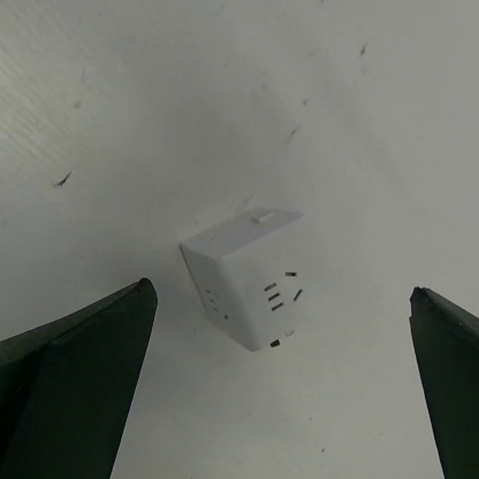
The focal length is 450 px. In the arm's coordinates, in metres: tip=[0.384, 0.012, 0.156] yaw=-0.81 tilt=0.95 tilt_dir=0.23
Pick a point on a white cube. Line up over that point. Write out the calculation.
White cube: pixel (241, 278)
Going straight down, the gripper lands at: (150, 249)
Offset right in the picture: about 0.028 m
Offset up in the picture: about -0.010 m
Picture right, in the arm's axes = (cos(yaw), sin(yaw)) = (cos(-0.81), sin(-0.81)) = (0.689, -0.724)
Picture up, in the arm's axes = (-sin(yaw), cos(yaw)) = (0.724, 0.689)
Move = offset right * picture right + offset up * picture up = 0.028 * (0.689, -0.724) + (-0.010) * (0.724, 0.689) = (0.012, -0.027) m
Target = tip + move = (0.384, 0.012) + (0.012, -0.027) = (0.396, -0.015) m
Length of the move = sqrt(0.012^2 + (-0.027)^2) = 0.030 m
Lined up already (within 0.02 m)? 0.030 >= 0.02, so no
